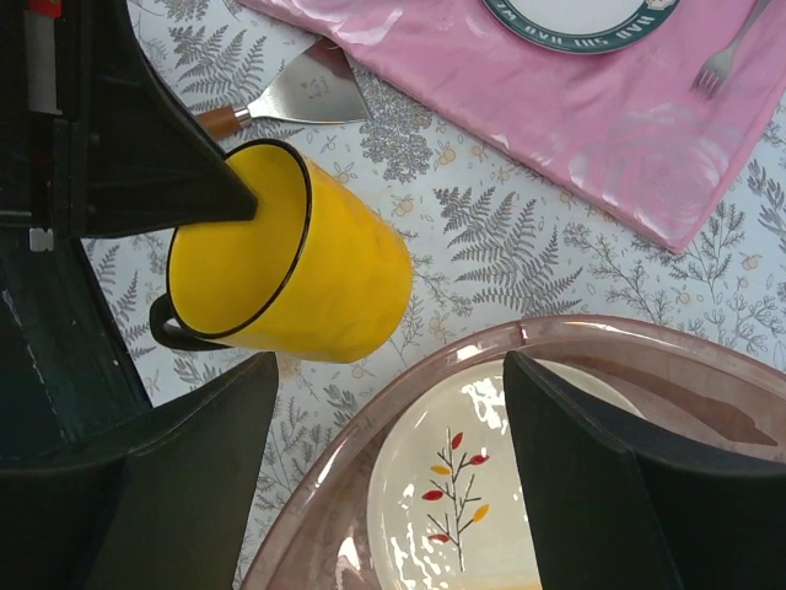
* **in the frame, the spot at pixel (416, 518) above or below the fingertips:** below
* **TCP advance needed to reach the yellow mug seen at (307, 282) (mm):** 39
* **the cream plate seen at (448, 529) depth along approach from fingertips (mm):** 8
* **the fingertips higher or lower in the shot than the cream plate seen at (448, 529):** higher
